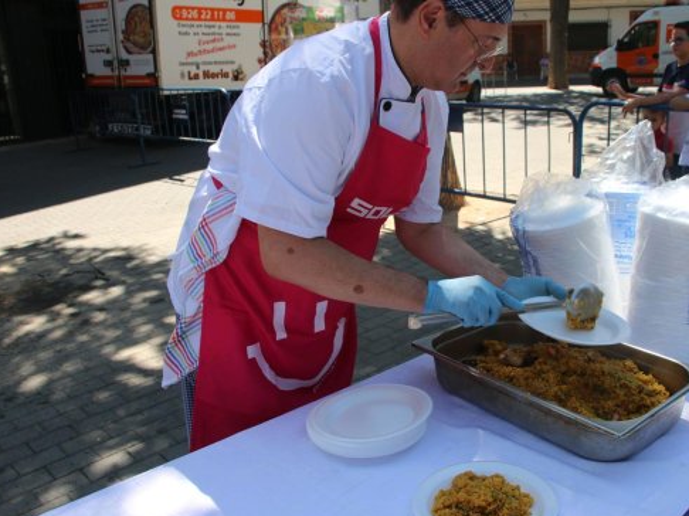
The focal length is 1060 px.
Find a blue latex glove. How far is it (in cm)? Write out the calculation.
Pixel: (469, 299)
Edges: (428, 294), (521, 306)
Span in the image = sqrt((521 - 428)^2 + (306 - 294)^2) = 94 px
Real span: about 16.0 cm
Distance from the camera = focal length * real span / span in the image = 1060 * 16.0 / 94 = 180.4 cm
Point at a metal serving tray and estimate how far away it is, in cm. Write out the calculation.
Pixel: (552, 413)
Edges: (416, 345), (676, 418)
Span in the image = sqrt((676 - 416)^2 + (418 - 345)^2) = 270 px
Real span: about 46.3 cm
Distance from the camera = focal length * real span / span in the image = 1060 * 46.3 / 270 = 181.8 cm
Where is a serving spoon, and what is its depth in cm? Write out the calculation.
Pixel: (573, 306)
Edges: (409, 322), (603, 299)
Span in the image = sqrt((603 - 409)^2 + (322 - 299)^2) = 195 px
Real span: about 34.8 cm
Distance from the camera = focal length * real span / span in the image = 1060 * 34.8 / 195 = 189.2 cm
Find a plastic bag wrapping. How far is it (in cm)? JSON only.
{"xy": [685, 265], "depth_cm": 198.4}
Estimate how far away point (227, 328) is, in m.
1.958
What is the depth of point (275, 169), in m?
1.686
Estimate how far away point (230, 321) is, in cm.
195.1
